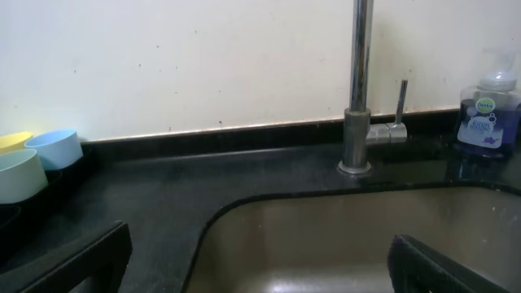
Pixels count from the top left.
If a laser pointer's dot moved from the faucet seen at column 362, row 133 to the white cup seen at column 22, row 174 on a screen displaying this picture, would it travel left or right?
Left
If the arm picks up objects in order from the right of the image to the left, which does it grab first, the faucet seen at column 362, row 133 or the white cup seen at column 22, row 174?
The faucet
